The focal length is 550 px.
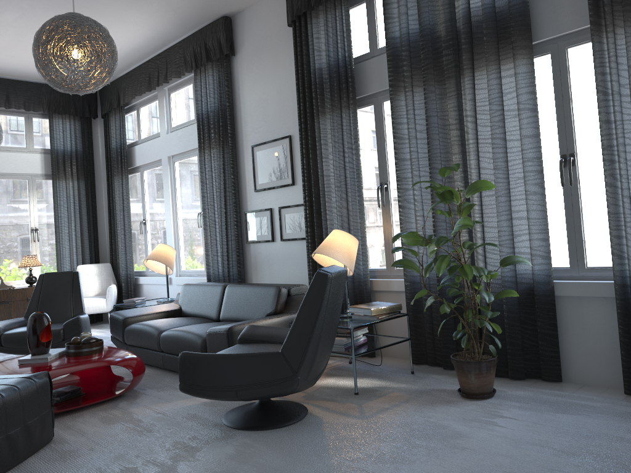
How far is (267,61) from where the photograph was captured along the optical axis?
5.26m

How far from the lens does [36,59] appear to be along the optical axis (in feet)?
11.1

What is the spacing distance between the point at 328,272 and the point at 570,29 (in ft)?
6.74

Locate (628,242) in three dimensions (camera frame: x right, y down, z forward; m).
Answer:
(1.69, 0.15, 2.94)

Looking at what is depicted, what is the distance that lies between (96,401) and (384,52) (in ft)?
10.6

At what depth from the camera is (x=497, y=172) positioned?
345cm

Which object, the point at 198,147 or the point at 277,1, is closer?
the point at 277,1

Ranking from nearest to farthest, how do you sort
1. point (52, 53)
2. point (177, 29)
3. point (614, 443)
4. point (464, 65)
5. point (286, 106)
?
1. point (614, 443)
2. point (52, 53)
3. point (464, 65)
4. point (286, 106)
5. point (177, 29)

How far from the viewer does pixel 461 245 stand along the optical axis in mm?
3161

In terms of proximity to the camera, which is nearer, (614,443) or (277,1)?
(614,443)

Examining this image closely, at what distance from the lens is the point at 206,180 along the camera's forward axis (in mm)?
5884

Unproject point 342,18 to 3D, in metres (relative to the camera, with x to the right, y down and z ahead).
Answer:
(0.22, -1.59, 4.43)

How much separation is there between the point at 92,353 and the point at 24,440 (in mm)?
1011

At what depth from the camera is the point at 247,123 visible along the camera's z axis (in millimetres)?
5515

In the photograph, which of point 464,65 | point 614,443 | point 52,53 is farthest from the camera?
point 464,65

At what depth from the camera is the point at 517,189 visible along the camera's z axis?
3435 millimetres

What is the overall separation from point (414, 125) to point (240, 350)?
1.98 meters

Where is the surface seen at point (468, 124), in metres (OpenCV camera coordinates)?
(1.01, -0.59, 3.60)

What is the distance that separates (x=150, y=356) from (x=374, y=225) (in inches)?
82.5

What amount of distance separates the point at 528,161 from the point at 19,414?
3.11 meters

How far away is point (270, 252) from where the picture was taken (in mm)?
5298

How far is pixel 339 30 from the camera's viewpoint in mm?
4430

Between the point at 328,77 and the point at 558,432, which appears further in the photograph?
the point at 328,77
